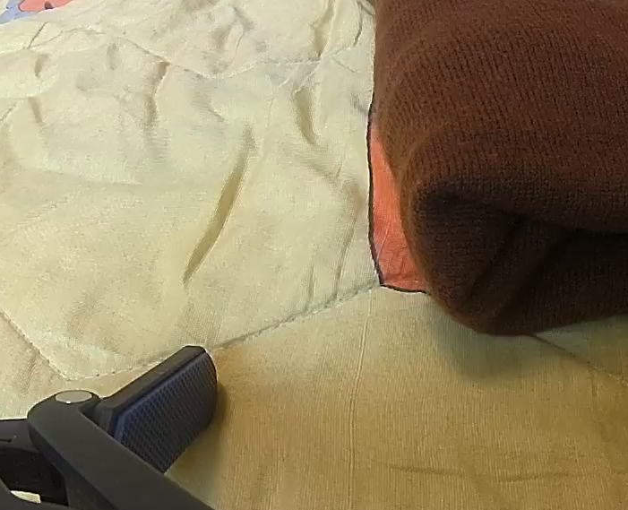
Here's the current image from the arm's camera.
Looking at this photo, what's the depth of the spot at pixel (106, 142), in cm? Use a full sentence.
The spot at pixel (106, 142) lies at roughly 22.9 cm from the camera.
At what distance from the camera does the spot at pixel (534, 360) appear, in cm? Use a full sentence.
Relative to the camera, the spot at pixel (534, 360) sits at a depth of 14.6 cm.
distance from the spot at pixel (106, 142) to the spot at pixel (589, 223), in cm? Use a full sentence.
distance from the spot at pixel (106, 142) to the spot at pixel (589, 223) is roughly 16.7 cm
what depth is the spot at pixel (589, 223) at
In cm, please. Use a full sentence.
The spot at pixel (589, 223) appears at a camera distance of 13.3 cm.
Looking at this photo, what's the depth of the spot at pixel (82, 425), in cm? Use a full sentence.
Judging by eye, the spot at pixel (82, 425) is 9.5 cm from the camera.
